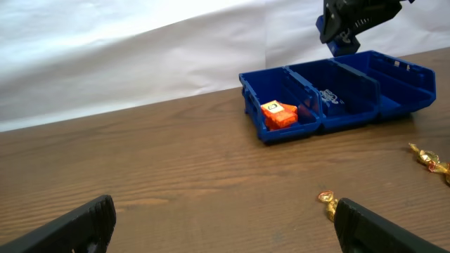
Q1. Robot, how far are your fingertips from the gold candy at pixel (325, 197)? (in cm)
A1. 23.6 centimeters

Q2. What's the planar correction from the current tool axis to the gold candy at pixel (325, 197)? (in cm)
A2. right: 12.3 centimeters, down: 13.2 centimeters

